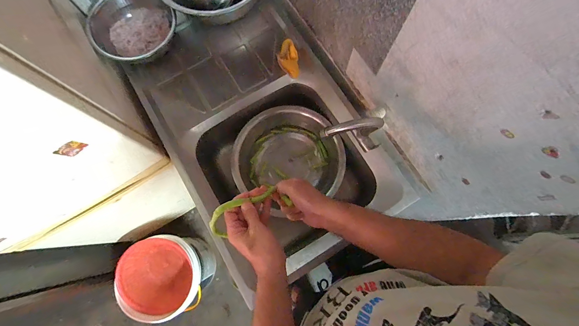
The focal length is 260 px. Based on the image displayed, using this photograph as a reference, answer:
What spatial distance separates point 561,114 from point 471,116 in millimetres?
121

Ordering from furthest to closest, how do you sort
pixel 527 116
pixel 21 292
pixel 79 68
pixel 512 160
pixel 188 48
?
pixel 21 292, pixel 188 48, pixel 79 68, pixel 512 160, pixel 527 116

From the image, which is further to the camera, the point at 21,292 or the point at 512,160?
the point at 21,292

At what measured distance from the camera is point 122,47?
0.78 m

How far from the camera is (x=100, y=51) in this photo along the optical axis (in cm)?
71.7

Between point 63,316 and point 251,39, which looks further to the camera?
point 63,316

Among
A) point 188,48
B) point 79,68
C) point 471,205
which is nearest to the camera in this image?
point 471,205

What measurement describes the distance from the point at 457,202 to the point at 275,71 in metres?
0.59

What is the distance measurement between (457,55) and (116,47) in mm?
883

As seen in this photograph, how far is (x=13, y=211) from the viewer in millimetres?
568

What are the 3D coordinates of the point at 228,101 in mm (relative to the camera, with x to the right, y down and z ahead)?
(-181, -183, 774)

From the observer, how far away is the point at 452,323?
0.23 metres

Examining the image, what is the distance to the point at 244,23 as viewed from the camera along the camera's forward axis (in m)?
0.83

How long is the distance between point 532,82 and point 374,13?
0.30 meters

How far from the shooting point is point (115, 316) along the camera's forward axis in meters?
1.43

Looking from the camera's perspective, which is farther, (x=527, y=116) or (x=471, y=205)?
(x=471, y=205)

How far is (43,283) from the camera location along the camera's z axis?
48.92 inches

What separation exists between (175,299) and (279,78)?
107.1 cm

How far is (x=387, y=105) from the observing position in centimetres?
64.2

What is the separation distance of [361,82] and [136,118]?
2.043 feet

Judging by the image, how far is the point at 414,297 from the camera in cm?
29.7

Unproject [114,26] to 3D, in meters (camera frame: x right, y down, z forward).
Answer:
(-0.523, -0.409, 0.776)

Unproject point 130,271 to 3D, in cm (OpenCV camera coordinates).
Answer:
(-67.4, 45.9, 110.1)
